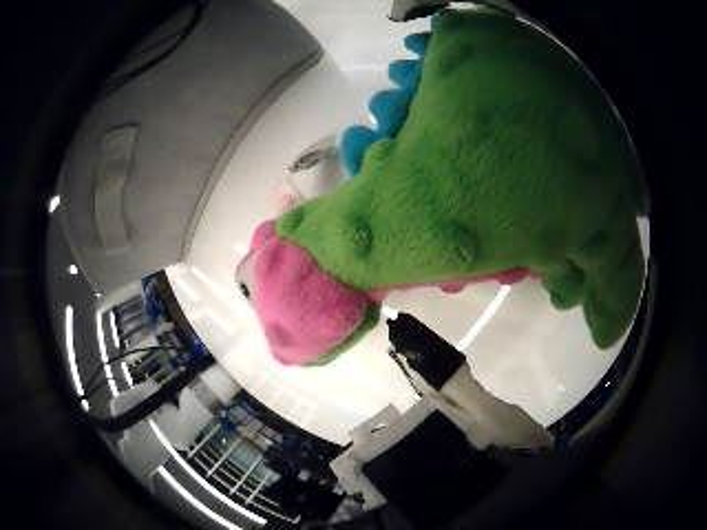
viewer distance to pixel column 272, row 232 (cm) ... 5.1
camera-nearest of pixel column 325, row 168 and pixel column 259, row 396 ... pixel column 325, row 168
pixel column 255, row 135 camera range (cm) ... 9.4
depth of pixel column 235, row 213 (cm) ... 12.1
